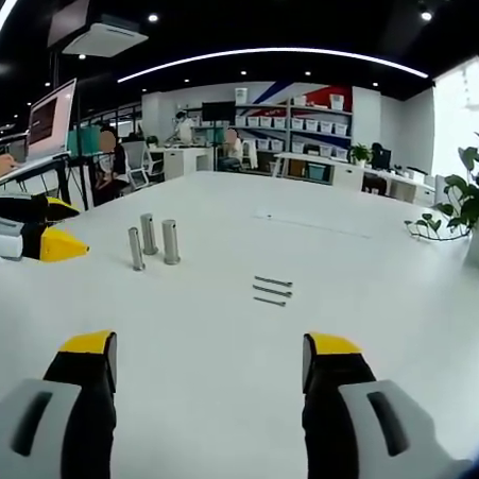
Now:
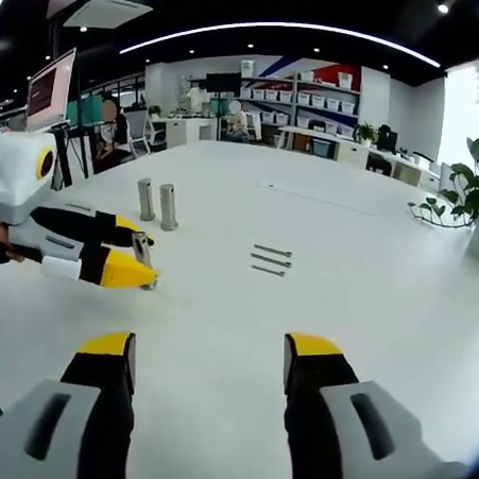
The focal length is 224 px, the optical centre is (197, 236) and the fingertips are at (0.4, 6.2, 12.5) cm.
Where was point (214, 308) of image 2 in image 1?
[217, 339]
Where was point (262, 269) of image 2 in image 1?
[264, 300]
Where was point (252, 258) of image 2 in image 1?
[253, 290]
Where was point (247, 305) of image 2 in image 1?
[250, 335]
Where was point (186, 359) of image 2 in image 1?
[191, 385]
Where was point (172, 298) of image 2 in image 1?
[176, 330]
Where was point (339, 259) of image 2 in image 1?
[338, 284]
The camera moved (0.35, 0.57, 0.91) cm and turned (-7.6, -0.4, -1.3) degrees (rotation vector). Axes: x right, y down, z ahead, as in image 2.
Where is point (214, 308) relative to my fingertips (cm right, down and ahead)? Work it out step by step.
Same point in image 1: (217, 339)
Lens distortion: small
Without the rotation = (217, 339) rotated by (7.6, 0.4, 1.3) degrees = (216, 305)
Parallax in y = 305 - 308 = -3 px, too small to triangulate
Depth by eye ≈ 20.3 cm
Right of the camera ≈ 1.5 cm
Down from the camera ≈ 6.8 cm
Offset = (right, down, depth) - fingertips = (1.5, 6.8, 20.3) - (0.4, 6.2, 12.5) = (1.1, 0.6, 7.8) cm
Between the fingers? no
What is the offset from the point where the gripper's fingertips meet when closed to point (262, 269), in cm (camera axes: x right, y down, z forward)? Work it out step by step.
Same point in image 1: (264, 300)
Lens distortion: small
Without the rotation = (264, 300) rotated by (7.6, 0.4, 1.3) degrees = (263, 270)
Parallax in x = 263 - 262 = 1 px, too small to triangulate
Depth by eye ≈ 24.9 cm
Right of the camera ≈ 7.5 cm
Down from the camera ≈ 3.9 cm
Offset = (right, down, depth) - fingertips = (7.5, 3.9, 24.9) - (0.4, 6.2, 12.5) = (7.1, -2.3, 12.4) cm
Between the fingers? no
